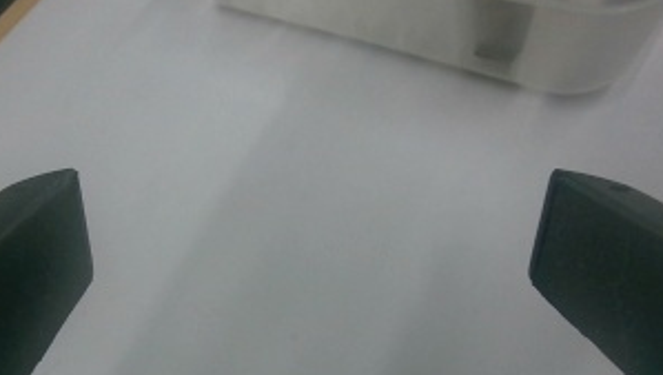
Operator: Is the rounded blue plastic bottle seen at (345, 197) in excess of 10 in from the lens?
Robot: This image doesn't seem to have a rounded blue plastic bottle in it.
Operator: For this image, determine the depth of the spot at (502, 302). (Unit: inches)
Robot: 6.7 in.
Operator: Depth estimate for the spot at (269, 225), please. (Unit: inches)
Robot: 8.0 in.
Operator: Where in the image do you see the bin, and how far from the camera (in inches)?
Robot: (519, 32), 7.2 in
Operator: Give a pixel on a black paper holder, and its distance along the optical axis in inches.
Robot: This photo doesn't show any black paper holder.
